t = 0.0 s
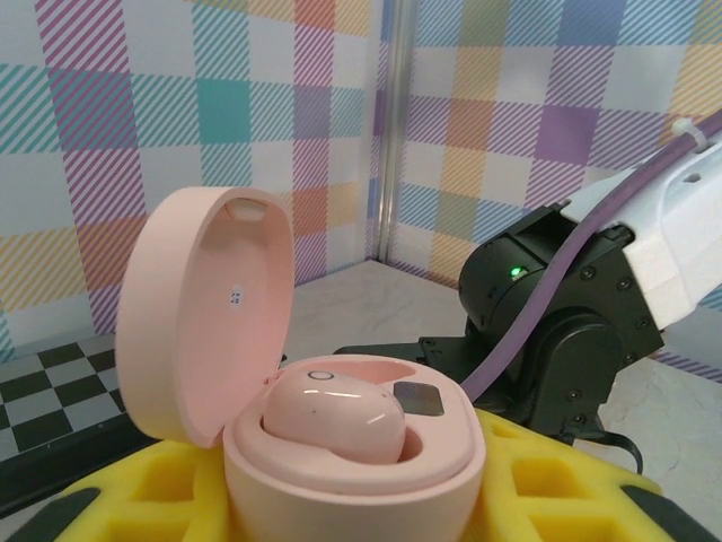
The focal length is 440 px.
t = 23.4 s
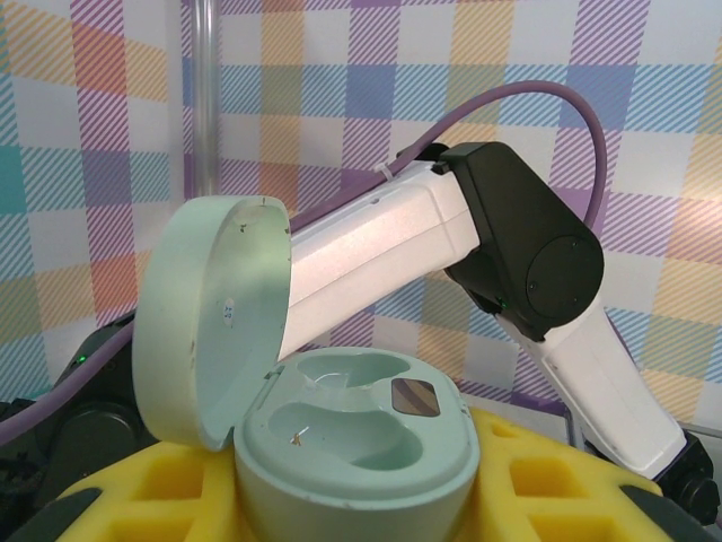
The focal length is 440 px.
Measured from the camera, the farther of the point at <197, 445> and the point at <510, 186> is the point at <510, 186>.
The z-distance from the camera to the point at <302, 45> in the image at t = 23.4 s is 79.3 cm.
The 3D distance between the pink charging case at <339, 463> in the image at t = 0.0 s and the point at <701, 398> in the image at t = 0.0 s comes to 69.6 cm.
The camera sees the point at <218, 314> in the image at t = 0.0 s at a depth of 7.4 cm.
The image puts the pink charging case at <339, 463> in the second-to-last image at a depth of 5.3 cm.
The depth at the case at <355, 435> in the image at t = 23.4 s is 6.9 cm.
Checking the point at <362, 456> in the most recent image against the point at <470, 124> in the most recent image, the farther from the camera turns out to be the point at <470, 124> in the most recent image.
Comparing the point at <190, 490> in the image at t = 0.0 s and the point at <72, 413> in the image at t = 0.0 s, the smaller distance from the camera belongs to the point at <190, 490> in the image at t = 0.0 s.
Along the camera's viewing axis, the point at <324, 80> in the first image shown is 76.8 cm out.
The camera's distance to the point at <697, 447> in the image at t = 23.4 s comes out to 36.0 cm.
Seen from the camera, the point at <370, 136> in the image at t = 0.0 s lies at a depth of 90.7 cm.
